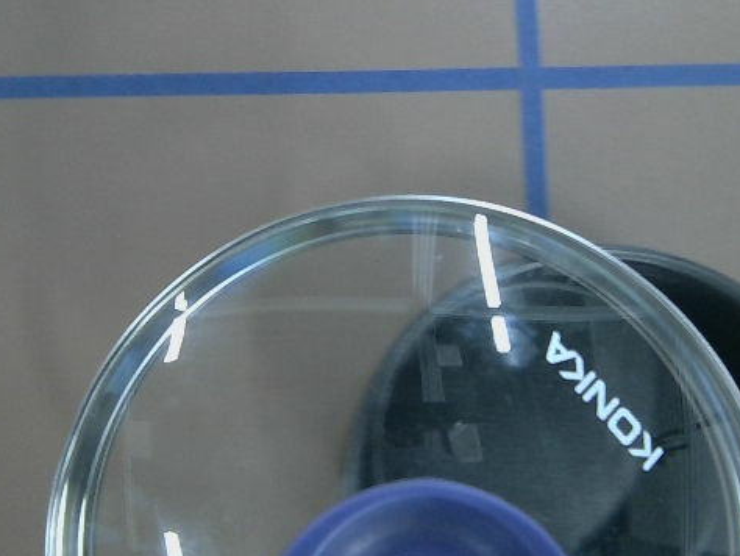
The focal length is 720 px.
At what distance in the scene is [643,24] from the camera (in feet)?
1.061

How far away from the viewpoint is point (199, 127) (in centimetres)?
32.1

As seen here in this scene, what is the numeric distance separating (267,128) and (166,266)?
0.076 m

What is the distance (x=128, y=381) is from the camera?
0.691 ft

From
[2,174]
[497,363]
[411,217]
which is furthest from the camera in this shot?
[2,174]

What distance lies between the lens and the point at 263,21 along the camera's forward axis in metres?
0.321

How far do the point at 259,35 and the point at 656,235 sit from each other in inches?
7.80

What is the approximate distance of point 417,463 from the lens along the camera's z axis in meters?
0.249

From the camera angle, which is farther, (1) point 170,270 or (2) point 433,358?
(1) point 170,270

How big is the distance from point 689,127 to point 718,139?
0.014 meters

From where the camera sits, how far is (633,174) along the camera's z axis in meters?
0.324

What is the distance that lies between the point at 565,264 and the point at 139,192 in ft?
0.632

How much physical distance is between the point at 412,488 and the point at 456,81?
222mm

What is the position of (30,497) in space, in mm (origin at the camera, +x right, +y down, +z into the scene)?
(-150, 97, 320)

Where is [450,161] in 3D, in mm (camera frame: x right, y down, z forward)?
(36, -52, 322)

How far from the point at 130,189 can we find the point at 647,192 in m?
0.230

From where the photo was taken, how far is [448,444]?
24.7 centimetres

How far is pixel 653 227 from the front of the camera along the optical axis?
0.324 metres

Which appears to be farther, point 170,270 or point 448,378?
point 170,270

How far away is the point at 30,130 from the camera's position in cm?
31.9

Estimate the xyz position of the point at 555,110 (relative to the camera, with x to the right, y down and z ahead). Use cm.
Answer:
(8.3, -7.5, 32.3)

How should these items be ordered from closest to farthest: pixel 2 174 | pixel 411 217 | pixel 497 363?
pixel 411 217 → pixel 497 363 → pixel 2 174
